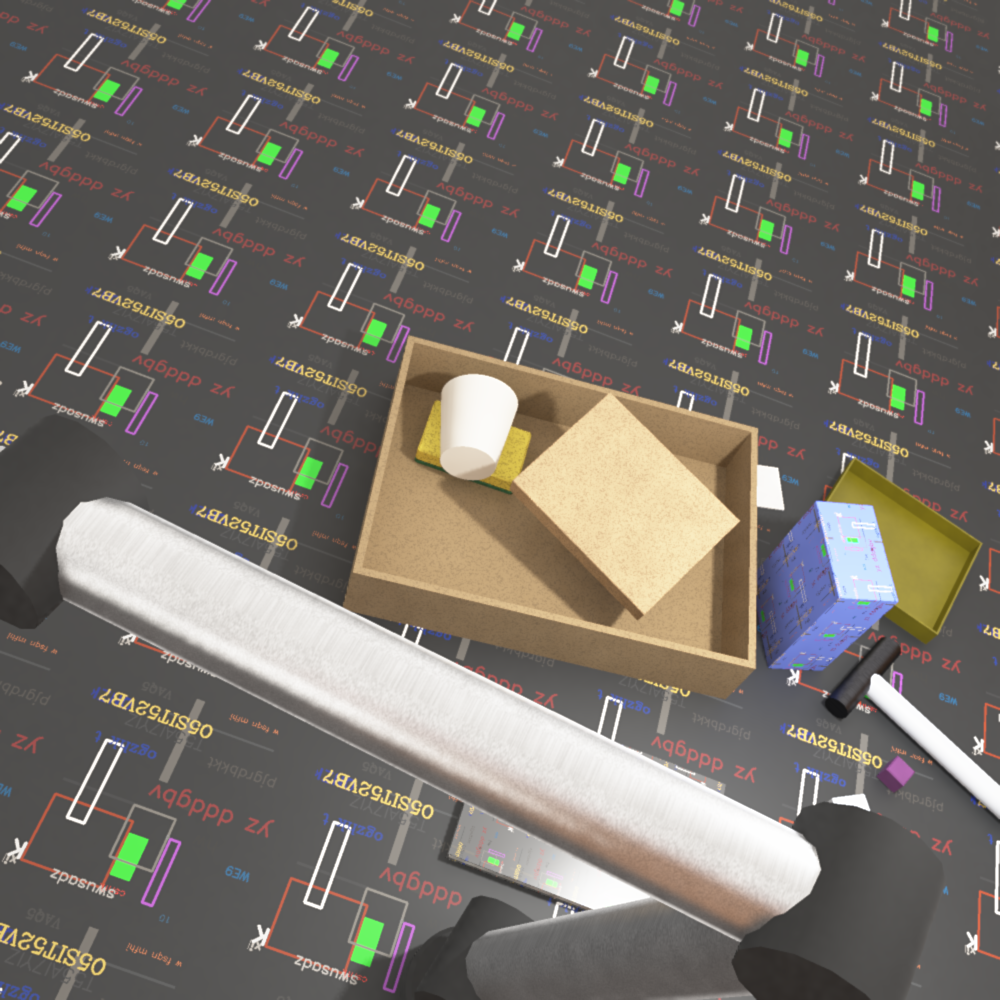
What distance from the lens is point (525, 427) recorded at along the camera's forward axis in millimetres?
1348

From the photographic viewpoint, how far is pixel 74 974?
94.6 cm

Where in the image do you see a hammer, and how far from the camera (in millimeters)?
[908,719], 1239 millimeters

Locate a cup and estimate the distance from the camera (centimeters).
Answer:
(474, 425), 123.7 centimeters

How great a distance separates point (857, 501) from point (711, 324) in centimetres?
29.0

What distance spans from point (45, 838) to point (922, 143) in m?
1.565

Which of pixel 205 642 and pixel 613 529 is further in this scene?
pixel 613 529

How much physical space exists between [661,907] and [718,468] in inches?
29.94

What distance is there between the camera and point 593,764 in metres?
0.586

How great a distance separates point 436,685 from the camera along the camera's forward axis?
0.595 meters

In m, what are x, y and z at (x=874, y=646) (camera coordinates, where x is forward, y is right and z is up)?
(1.284, 0.401, -0.157)

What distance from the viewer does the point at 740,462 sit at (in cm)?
134.1

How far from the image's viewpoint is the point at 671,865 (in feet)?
1.882

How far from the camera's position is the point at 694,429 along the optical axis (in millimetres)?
1339

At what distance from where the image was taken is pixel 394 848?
1.061m

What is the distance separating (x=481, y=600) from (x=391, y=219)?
1.876 ft

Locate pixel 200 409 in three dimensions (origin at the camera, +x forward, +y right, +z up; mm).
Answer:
(1259, -315, 95)

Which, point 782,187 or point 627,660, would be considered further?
point 782,187

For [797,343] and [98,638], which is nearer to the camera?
[98,638]
